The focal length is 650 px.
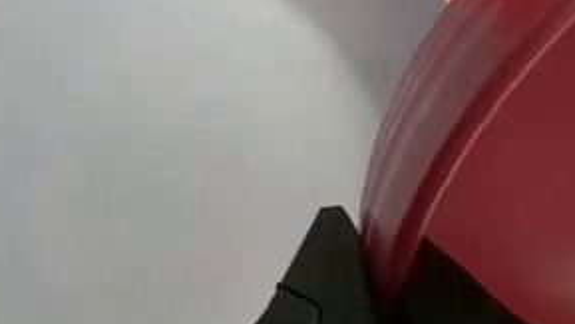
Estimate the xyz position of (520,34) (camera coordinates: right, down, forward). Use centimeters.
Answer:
(2.5, -1.4, 6.7)

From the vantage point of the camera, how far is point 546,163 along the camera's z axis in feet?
0.407

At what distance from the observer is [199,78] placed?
0.818ft

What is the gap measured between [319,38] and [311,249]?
0.205 meters

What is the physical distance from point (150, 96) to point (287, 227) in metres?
0.076

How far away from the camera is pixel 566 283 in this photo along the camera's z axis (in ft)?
0.443

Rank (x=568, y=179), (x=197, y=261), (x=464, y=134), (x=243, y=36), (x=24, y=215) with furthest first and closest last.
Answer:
(x=243, y=36), (x=197, y=261), (x=24, y=215), (x=568, y=179), (x=464, y=134)

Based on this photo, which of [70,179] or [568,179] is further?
[70,179]

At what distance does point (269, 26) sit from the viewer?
0.893 feet

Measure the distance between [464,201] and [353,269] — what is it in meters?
0.047

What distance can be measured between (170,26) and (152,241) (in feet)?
0.262

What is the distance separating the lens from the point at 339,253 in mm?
88

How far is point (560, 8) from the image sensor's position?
0.063 metres

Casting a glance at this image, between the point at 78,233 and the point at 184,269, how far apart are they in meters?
0.040

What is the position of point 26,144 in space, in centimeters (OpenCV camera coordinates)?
(-8.2, -0.6, 20.9)

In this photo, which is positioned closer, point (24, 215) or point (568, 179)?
point (568, 179)

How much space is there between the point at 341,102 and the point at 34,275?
145 mm

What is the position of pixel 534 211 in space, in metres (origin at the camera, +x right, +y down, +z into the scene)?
(0.050, 0.010, 0.127)

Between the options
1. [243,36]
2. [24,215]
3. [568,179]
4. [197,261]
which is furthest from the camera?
[243,36]

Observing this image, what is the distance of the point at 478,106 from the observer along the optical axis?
0.224ft

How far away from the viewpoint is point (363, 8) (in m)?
0.286

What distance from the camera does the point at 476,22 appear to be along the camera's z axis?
8.4 cm

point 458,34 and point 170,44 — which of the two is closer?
point 458,34
